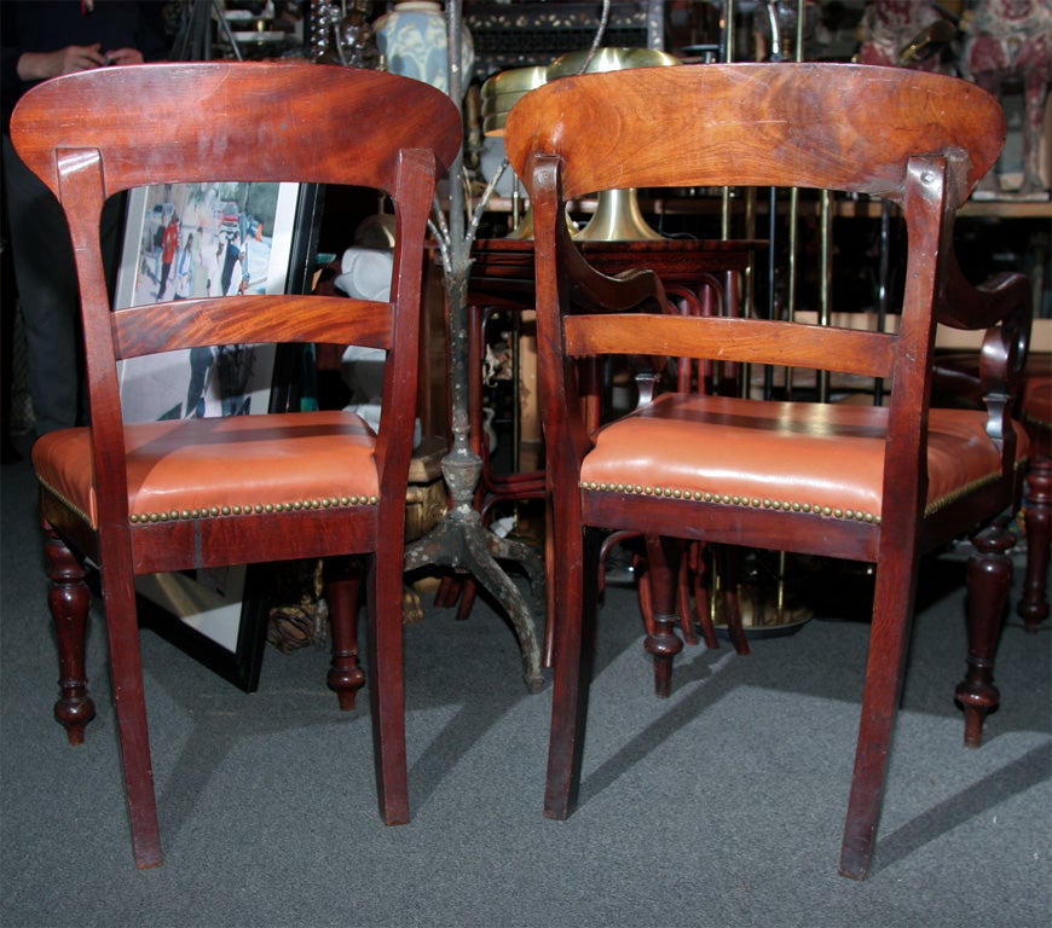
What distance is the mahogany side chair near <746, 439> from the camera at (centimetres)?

208.5 centimetres.

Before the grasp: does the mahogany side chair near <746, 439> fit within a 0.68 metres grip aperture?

Yes.

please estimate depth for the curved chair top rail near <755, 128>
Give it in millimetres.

1932 millimetres.

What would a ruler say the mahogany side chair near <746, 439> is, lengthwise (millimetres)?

912 millimetres.

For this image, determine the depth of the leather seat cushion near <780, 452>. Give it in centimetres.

204.7 centimetres.

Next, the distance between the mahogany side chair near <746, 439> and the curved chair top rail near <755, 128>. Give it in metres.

0.361 metres.

